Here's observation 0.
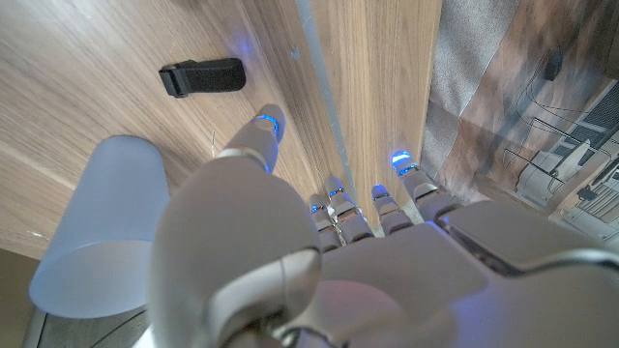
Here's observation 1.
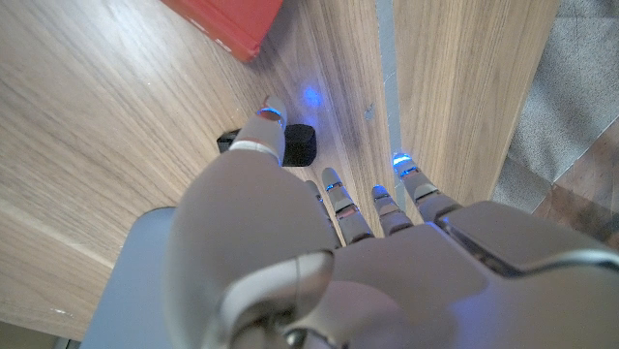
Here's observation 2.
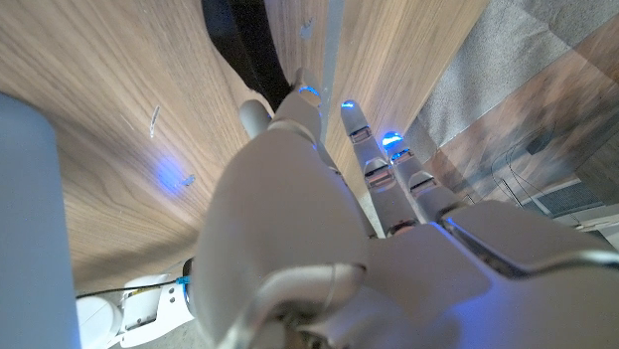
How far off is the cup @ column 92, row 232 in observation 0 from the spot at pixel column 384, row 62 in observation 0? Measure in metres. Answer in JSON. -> {"value_m": 0.447}
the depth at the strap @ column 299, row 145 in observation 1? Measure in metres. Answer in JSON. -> {"value_m": 0.188}
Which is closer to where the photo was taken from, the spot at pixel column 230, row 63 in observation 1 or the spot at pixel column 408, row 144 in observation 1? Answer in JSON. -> {"value": "spot at pixel column 230, row 63 in observation 1"}
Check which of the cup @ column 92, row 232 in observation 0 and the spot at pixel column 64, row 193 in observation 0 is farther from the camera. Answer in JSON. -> {"value": "spot at pixel column 64, row 193 in observation 0"}
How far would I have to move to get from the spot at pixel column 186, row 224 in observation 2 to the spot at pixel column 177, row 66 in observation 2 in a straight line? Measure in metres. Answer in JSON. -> {"value_m": 0.277}
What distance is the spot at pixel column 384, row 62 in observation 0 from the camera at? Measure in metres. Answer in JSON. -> {"value_m": 0.396}
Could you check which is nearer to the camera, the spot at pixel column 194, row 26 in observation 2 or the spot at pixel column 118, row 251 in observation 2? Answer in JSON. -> {"value": "spot at pixel column 194, row 26 in observation 2"}
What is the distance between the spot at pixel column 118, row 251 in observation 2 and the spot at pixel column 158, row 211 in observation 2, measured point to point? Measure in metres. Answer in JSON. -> {"value_m": 0.111}
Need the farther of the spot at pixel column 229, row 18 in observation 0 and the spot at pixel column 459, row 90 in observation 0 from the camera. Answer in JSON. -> {"value": "spot at pixel column 459, row 90 in observation 0"}
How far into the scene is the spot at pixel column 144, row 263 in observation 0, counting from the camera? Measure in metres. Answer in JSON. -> {"value_m": 0.175}
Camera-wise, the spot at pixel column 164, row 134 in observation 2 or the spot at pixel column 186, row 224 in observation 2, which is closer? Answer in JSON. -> {"value": "spot at pixel column 164, row 134 in observation 2"}
